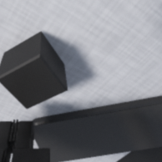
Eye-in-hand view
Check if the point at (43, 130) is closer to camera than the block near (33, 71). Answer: no
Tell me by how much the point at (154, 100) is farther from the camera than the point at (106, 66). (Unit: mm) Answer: 23 millimetres
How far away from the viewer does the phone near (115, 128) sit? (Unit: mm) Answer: 186 millimetres
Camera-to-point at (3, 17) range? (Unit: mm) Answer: 114 millimetres
